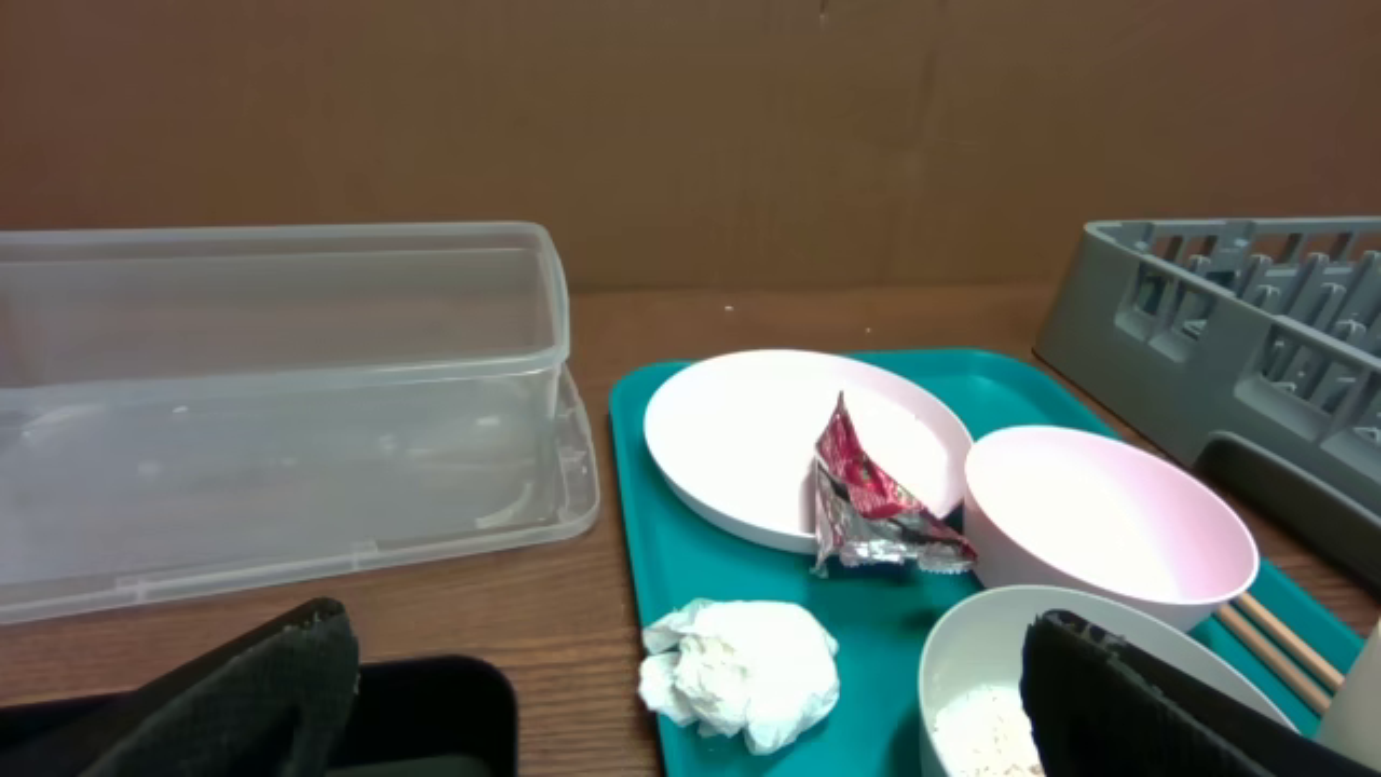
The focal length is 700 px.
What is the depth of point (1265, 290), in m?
0.545
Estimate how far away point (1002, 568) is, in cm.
30.5
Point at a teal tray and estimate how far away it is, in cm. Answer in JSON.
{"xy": [693, 562], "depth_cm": 33.7}
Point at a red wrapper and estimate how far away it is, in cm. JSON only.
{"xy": [874, 525], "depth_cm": 29.7}
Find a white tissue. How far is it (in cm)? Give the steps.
Pixel: (745, 678)
Edge pixels: (642, 675), (838, 680)
Span in the image = √((838 - 642)² + (680 - 675)²) = 196 px
True span ≈ 7.2 cm
Distance = focal length × true span / span in the image = 700 × 7.2 / 196 = 25.7 cm
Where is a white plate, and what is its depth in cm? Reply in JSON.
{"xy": [741, 409], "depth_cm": 45.1}
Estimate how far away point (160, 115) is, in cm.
49.4
